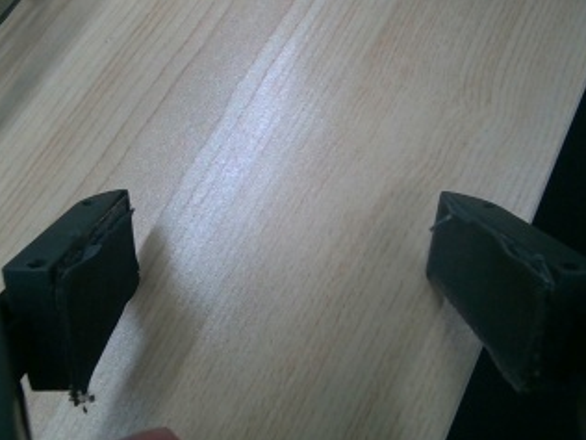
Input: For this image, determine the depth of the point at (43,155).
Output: It's about 11.1 cm away.
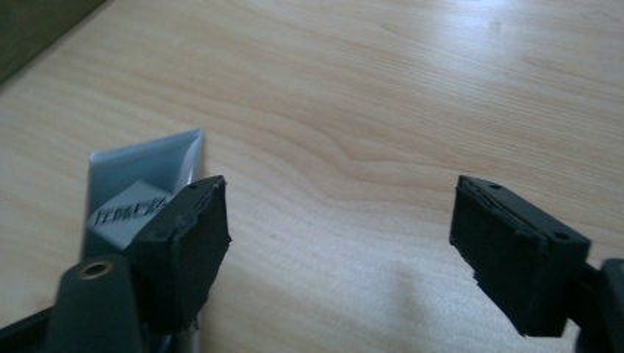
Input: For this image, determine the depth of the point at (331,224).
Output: It's about 14.9 cm away.
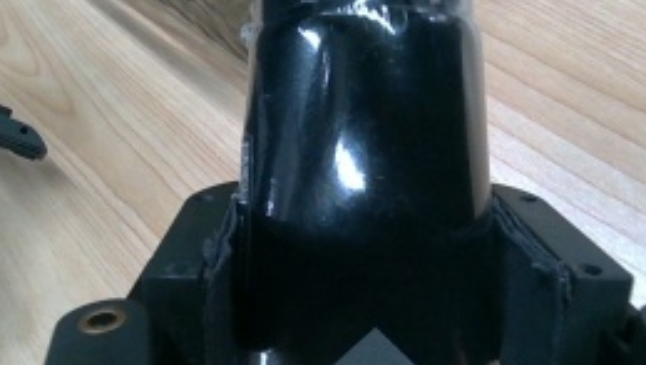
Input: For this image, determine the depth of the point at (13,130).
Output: It's about 21.4 cm away.
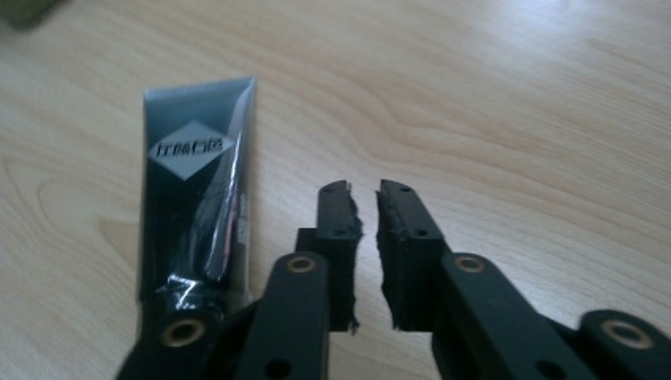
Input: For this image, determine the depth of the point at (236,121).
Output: It's about 17.4 cm away.
